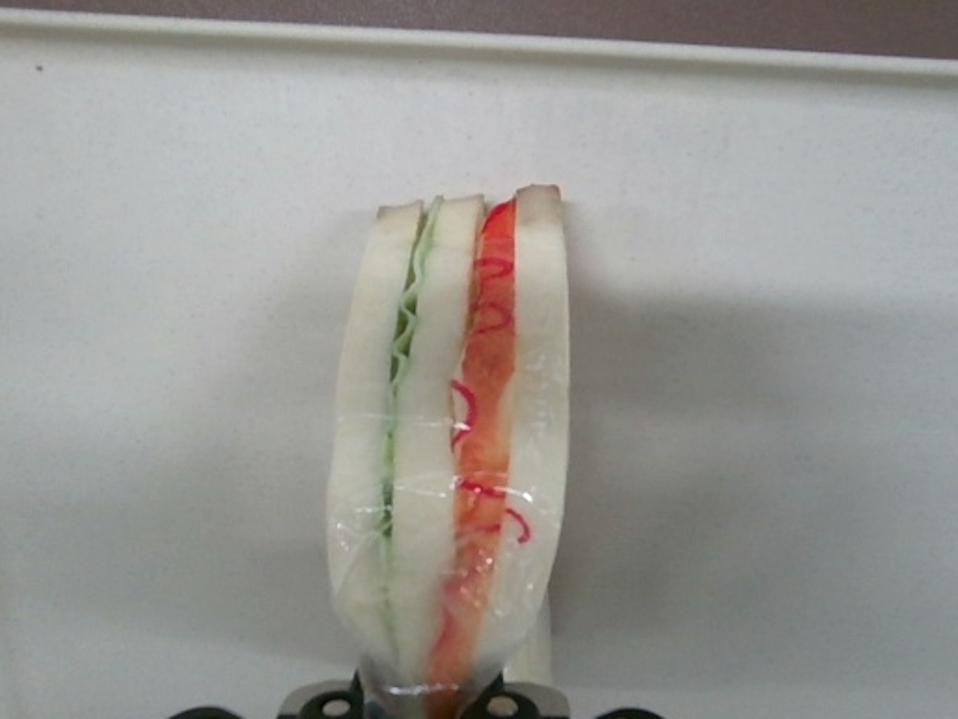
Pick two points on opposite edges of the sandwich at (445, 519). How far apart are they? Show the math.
Physical span ~ 4.2 cm
Opposite edges: (326, 514), (560, 525)
Span in the image = sqrt((560 - 326)**2 + (525 - 514)**2) = 234 px
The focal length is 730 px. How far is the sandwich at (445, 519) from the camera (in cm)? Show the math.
Depth = focal length * physical span / span in the image = 730 * 4.2 / 234 = 13.1 cm
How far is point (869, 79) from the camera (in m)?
0.183
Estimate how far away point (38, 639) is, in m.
0.240
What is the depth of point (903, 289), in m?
0.199
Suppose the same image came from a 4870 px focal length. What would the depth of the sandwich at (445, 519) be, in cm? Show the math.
Depth = focal length * physical span / span in the image = 4870 * 4.2 / 234 = 87.4 cm
